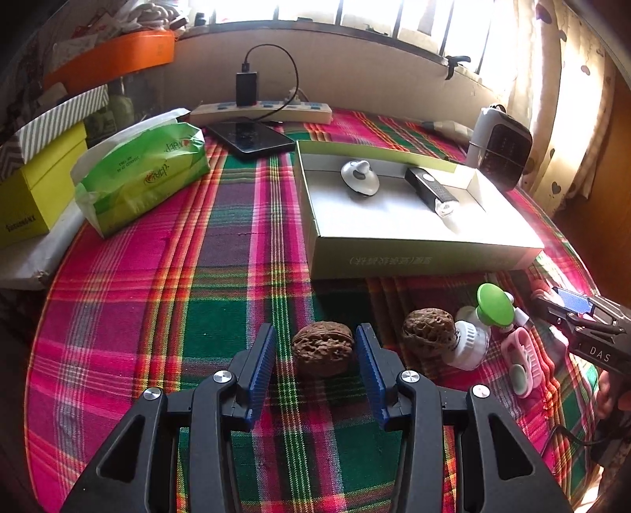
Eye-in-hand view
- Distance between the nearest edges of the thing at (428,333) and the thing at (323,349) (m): 0.031
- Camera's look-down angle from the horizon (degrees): 47
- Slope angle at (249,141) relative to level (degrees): 1
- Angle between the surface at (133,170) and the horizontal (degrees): 19
